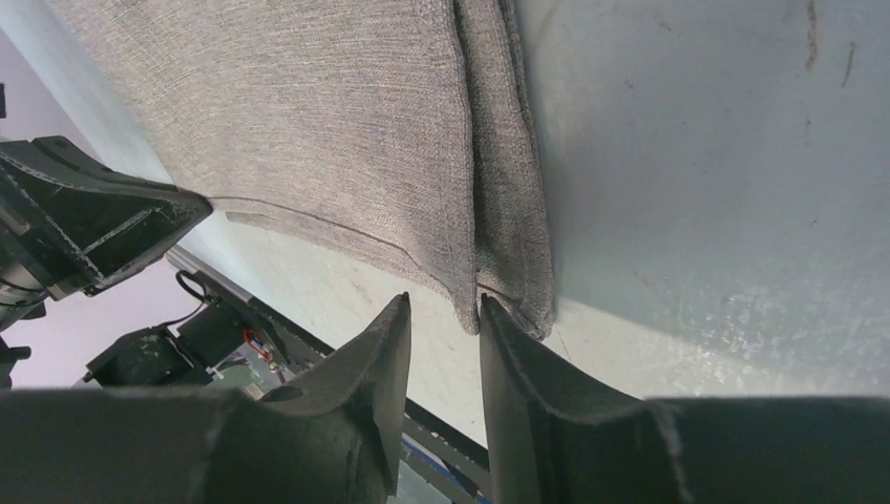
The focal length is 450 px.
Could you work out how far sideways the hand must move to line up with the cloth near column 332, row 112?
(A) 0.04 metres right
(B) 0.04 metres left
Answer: B
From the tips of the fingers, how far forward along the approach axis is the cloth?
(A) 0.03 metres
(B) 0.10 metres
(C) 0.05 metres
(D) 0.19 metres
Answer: C
